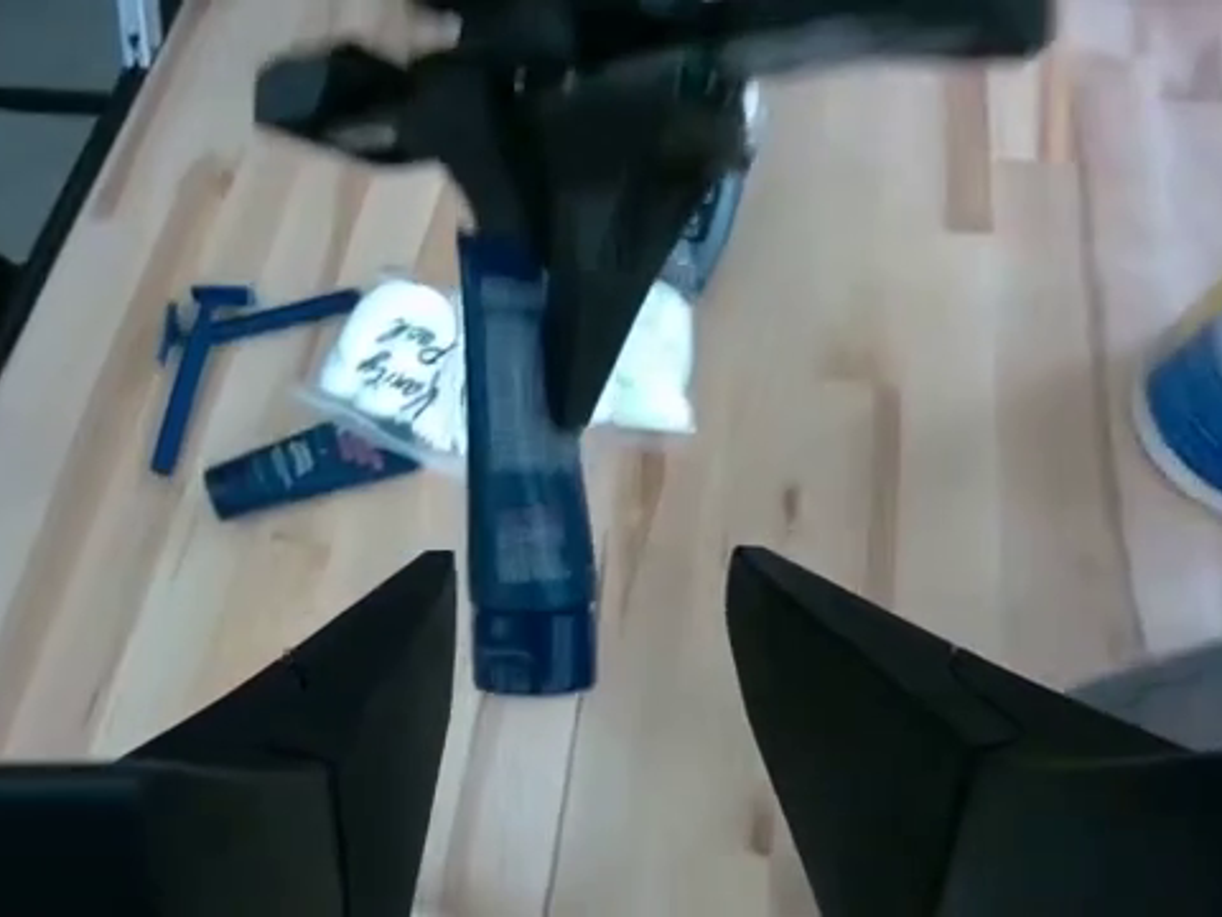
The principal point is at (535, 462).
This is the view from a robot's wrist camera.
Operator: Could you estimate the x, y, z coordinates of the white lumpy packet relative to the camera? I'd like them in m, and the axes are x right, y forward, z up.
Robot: (-0.069, 0.414, 0.034)
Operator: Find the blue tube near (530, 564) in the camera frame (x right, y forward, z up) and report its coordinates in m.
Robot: (0.000, 0.183, -0.024)
